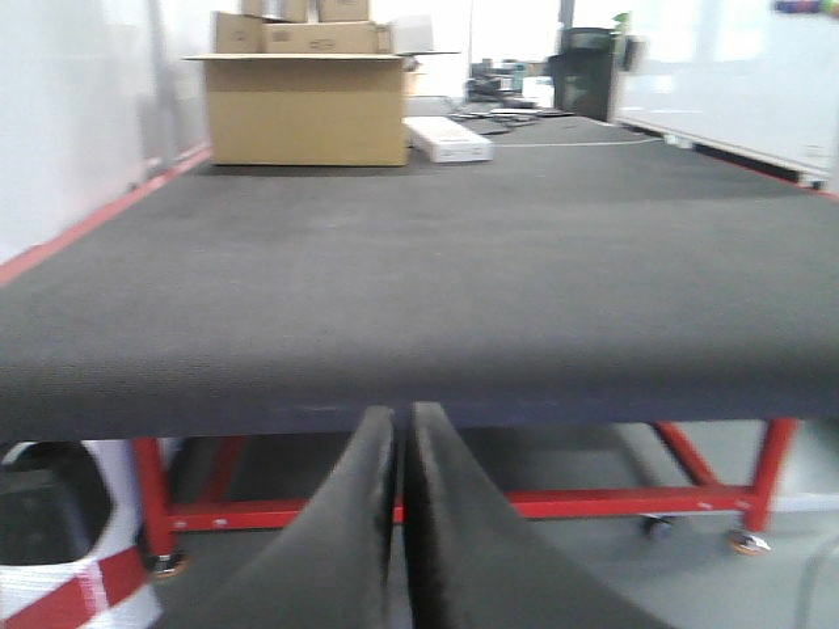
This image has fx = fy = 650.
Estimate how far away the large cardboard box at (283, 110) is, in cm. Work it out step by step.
Actual size ≈ 44.2 cm
Endpoints: (209, 110), (401, 110)
Size in the image = 401 - 209 = 192 px
Distance = focal length × actual size / size in the image = 650 × 44.2 / 192 = 149.6 cm
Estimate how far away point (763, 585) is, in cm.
122.9
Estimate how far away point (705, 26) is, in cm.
174.5
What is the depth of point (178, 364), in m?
0.603
